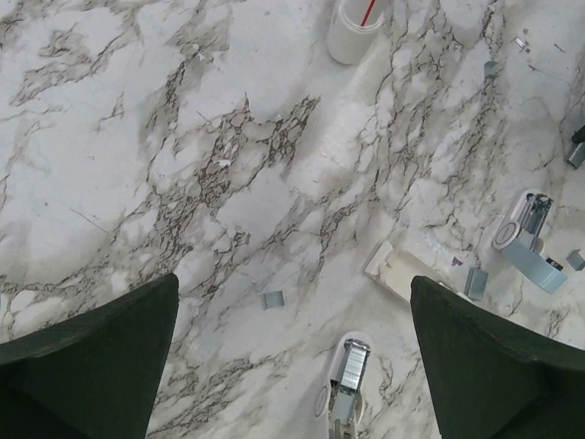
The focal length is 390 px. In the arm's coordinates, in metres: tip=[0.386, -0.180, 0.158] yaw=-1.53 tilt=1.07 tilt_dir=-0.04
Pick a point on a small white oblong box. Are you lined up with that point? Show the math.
Small white oblong box: at (400, 274)
Going straight down, the gripper lands at: (274, 297)
Offset right in the picture ≈ 0.094 m
Offset up in the picture ≈ 0.017 m
Picture right, in the arm's axes = (cos(yaw), sin(yaw)) = (cos(-1.53), sin(-1.53)) = (0.041, -0.999)
Picture up, in the arm's axes = (-sin(yaw), cos(yaw)) = (0.999, 0.041)
Move = offset right × picture right + offset up × picture up = 0.094 × (0.041, -0.999) + 0.017 × (0.999, 0.041) = (0.021, -0.093) m
New position = tip + move = (0.386, -0.180) + (0.021, -0.093) = (0.407, -0.273) m
Distance to move = √(0.021² + (-0.093)²) = 0.095 m
Lined up (within 0.02 m)? 0.095 ≥ 0.02, so no
